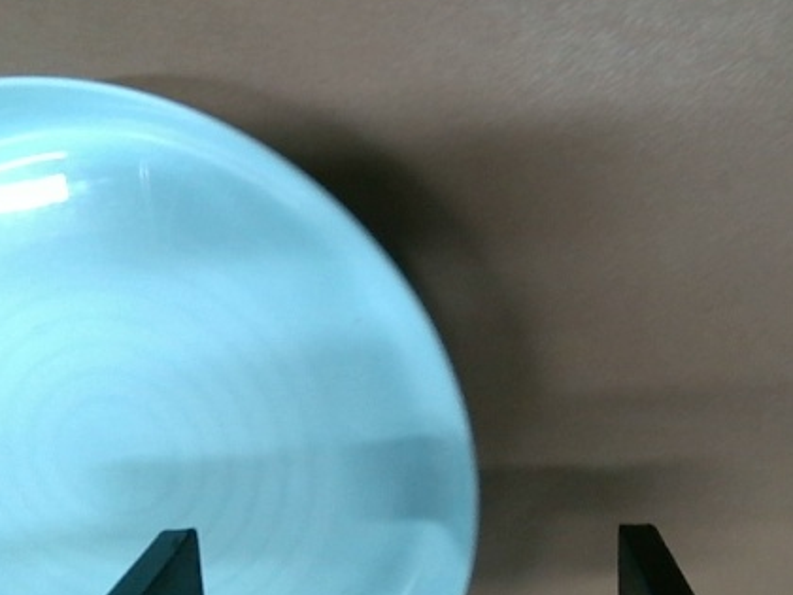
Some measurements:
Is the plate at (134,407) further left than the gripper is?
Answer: yes
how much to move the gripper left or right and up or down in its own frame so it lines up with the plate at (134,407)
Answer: left: 0.069m, up: 0.025m
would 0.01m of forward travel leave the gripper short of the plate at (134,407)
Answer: yes
